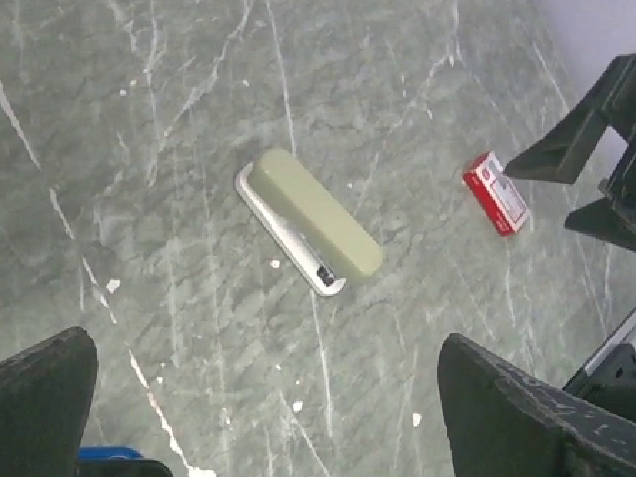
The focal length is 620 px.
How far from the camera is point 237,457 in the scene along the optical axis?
364 millimetres

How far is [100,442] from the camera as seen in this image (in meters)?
0.32

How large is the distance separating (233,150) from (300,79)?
92 mm

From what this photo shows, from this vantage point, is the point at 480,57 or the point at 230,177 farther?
the point at 480,57

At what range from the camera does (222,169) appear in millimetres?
411

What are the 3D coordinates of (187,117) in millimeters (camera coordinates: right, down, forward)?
(-86, -79, 405)

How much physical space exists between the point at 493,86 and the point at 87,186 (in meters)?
0.43

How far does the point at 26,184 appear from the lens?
331mm

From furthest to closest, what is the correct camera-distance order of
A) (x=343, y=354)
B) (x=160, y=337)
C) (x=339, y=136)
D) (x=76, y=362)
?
1. (x=339, y=136)
2. (x=343, y=354)
3. (x=160, y=337)
4. (x=76, y=362)

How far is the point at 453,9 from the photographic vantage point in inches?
24.39

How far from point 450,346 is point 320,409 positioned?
0.938 feet

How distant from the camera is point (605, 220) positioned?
0.54 metres

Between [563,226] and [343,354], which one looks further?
[563,226]

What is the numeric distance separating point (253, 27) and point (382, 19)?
14.2 centimetres

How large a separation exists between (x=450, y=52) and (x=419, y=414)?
34.2 centimetres

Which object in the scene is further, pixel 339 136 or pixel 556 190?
pixel 556 190

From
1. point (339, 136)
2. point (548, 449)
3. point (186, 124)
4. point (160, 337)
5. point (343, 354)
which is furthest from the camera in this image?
point (339, 136)

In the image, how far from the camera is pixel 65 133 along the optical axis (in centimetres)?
35.2

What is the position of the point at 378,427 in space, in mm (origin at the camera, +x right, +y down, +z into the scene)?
(42, 134, 433)

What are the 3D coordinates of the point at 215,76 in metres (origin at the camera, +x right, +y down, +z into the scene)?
(-0.071, -0.111, 0.426)

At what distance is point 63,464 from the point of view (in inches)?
4.84

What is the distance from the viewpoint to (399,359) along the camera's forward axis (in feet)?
1.51

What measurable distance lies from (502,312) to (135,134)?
0.35 metres
